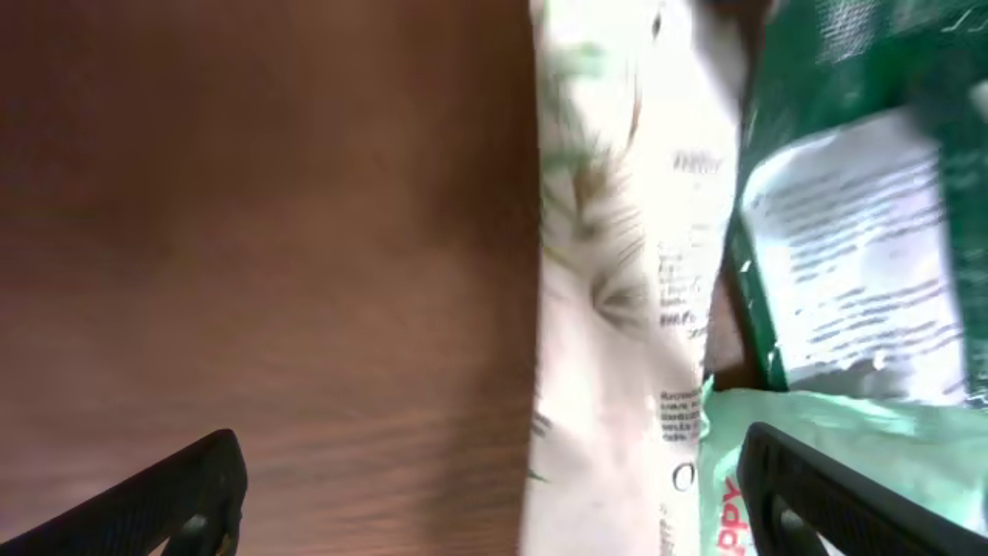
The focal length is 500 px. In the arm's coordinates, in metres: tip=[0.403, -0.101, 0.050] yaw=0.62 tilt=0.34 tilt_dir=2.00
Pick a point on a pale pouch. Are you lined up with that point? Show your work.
Pale pouch: pixel (639, 61)
Where the gripper would land: (478, 363)
Offset right in the image ≈ 0.034 m
Offset up in the image ≈ 0.080 m
Image right, in the arm's axes = (cos(yaw), sin(yaw)) = (cos(0.62), sin(0.62)) = (0.814, 0.581)
Image up, in the arm's axes = (-sin(yaw), cos(yaw)) = (-0.581, 0.814)
Move = offset right · image right + offset up · image up = 0.034 · (0.814, 0.581) + 0.080 · (-0.581, 0.814) = (-0.019, 0.085) m
New position = tip + move = (0.403, -0.101) + (-0.019, 0.085) = (0.384, -0.016) m
Distance to move = √((-0.019)² + 0.085²) = 0.087 m
Lined up (within 0.02 m)? 0.087 ≥ 0.02, so no
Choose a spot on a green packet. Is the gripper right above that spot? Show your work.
Green packet: pixel (859, 238)
Where the gripper would land: (478, 363)
Offset right in the image ≈ 0.109 m
Offset up in the image ≈ 0.041 m
Image right, in the arm's axes = (cos(yaw), sin(yaw)) = (cos(0.62), sin(0.62)) = (0.814, 0.581)
Image up, in the arm's axes = (-sin(yaw), cos(yaw)) = (-0.581, 0.814)
Move = offset right · image right + offset up · image up = 0.109 · (0.814, 0.581) + 0.041 · (-0.581, 0.814) = (0.065, 0.097) m
New position = tip + move = (0.403, -0.101) + (0.065, 0.097) = (0.468, -0.004) m
Distance to move = √(0.065² + 0.097²) = 0.117 m
Lined up (within 0.02 m)? 0.117 ≥ 0.02, so no
